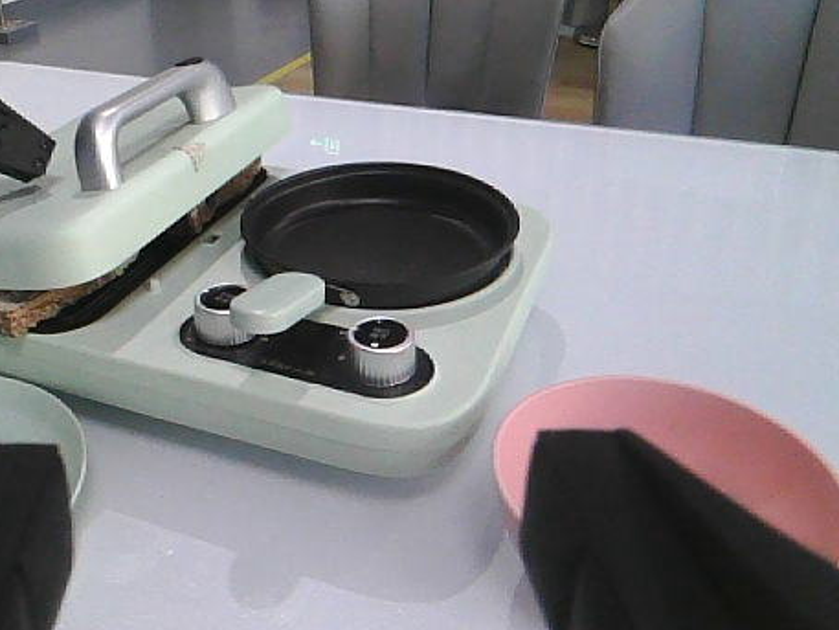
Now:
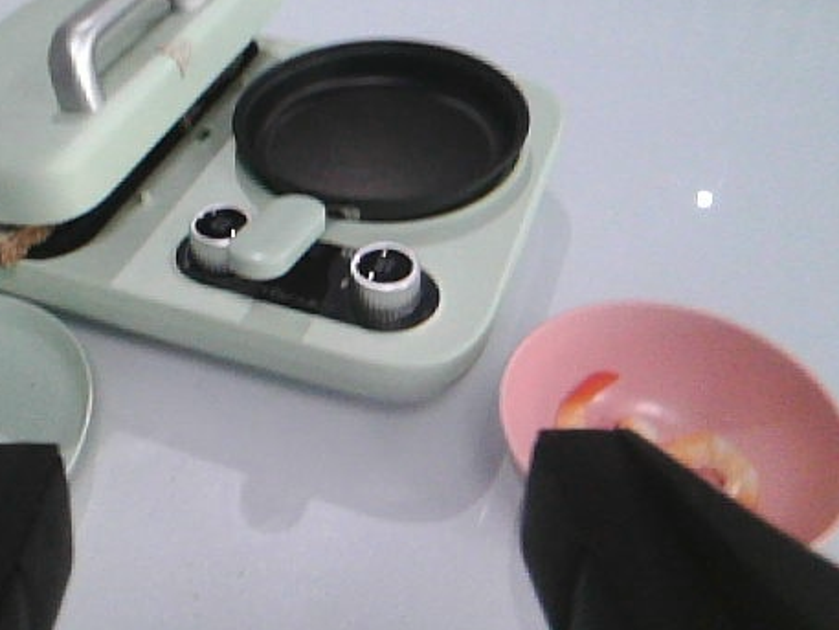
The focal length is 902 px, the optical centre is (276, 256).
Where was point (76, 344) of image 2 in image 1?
[74, 423]
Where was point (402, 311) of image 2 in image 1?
[397, 378]
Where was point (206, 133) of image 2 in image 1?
[215, 237]
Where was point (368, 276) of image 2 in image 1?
[364, 342]
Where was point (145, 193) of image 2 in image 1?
[155, 282]
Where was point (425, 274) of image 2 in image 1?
[420, 349]
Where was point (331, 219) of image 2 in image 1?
[331, 299]
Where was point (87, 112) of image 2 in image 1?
[105, 189]
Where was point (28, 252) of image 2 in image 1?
[37, 325]
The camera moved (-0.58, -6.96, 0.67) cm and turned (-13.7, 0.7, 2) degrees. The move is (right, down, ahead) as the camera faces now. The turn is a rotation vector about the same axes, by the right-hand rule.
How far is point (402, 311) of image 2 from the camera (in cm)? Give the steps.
Same point in image 1: (397, 378)
Lens distortion: small
Without the rotation = (397, 378) rotated by (13.7, -0.7, -2) degrees = (386, 157)
Parallax in y = 157 - 311 = -154 px
Pixels from centre = 157 - 256 = -99 px
Depth = (focal length · move down - pixels from centre · move ahead) / parallax = (902 · (-6.96) - (-99) · 0.67) / (-154) = (-6277.92 - (-66.33)) / (-154) = -6211.59 / (-154) = 40.3 cm
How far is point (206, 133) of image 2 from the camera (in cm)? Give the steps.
Same point in image 1: (215, 237)
Lens distortion: small
Without the rotation = (215, 237) rotated by (13.7, -0.7, -2) degrees = (197, 18)
Parallax in y = 18 - 133 = -115 px
Pixels from centre = 18 - 256 = -238 px
Depth = (focal length · move down - pixels from centre · move ahead) / parallax = (902 · (-6.96) - (-238) · 0.67) / (-115) = (-6277.92 - (-159.46)) / (-115) = -6118.46 / (-115) = 53.2 cm
